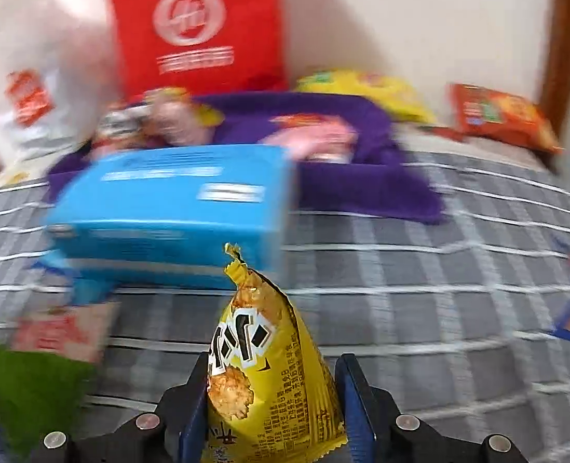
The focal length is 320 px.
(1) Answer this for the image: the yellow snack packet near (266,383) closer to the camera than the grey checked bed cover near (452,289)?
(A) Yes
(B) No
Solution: (A)
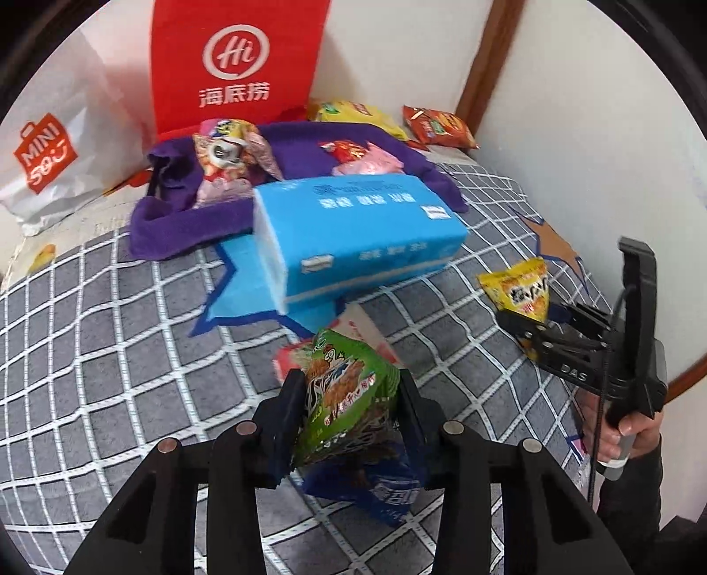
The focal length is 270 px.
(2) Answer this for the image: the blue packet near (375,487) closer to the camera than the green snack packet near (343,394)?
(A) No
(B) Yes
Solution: (A)
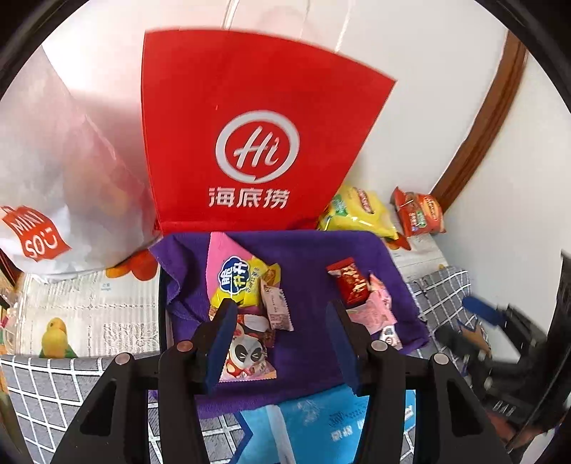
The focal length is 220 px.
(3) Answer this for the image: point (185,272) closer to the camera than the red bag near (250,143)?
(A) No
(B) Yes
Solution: (A)
